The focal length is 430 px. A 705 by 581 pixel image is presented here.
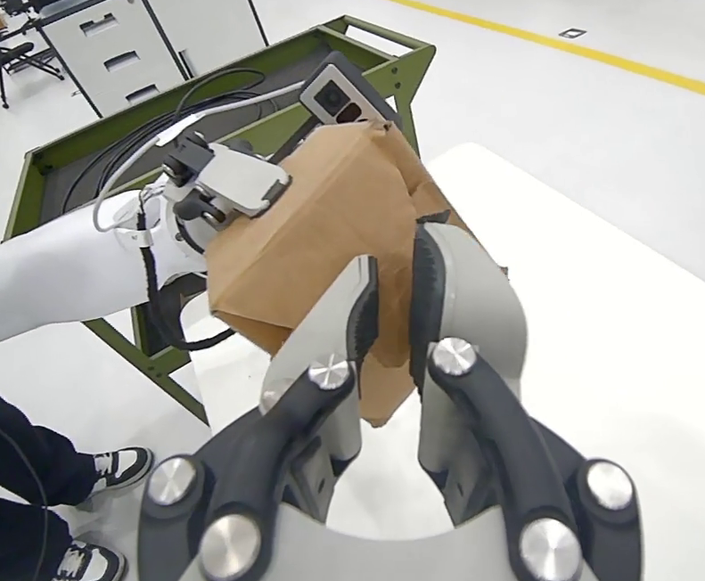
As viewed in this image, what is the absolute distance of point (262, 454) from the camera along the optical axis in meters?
0.078

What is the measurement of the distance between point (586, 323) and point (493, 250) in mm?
171

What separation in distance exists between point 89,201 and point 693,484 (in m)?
0.941

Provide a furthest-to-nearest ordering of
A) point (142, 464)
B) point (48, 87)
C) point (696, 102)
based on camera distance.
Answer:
point (48, 87), point (696, 102), point (142, 464)

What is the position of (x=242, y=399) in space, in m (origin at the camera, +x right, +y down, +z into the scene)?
(-0.147, 0.141, 0.583)

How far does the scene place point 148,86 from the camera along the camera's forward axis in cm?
167.3

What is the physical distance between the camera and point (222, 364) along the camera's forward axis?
63.1cm

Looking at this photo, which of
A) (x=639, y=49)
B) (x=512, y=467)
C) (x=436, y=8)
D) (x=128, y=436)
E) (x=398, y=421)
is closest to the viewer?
(x=512, y=467)

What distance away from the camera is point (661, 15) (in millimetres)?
2045

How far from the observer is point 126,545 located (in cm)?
116.3

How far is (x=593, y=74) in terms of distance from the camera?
1.870 m

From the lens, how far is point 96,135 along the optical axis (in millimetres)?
884

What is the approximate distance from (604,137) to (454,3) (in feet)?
6.662

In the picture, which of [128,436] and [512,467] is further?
[128,436]

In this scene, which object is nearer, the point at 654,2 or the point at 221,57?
the point at 221,57

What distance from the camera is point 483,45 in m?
2.352

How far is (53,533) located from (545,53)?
2747mm

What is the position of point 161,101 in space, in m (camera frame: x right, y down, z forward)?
(-0.408, -0.397, 0.903)

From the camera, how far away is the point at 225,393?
60.1 centimetres

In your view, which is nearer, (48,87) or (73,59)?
(73,59)

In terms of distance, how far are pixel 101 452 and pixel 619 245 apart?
1.487m

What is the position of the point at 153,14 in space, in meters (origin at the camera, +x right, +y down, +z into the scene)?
(-0.746, -1.013, 1.543)

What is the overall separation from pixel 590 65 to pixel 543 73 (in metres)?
0.242
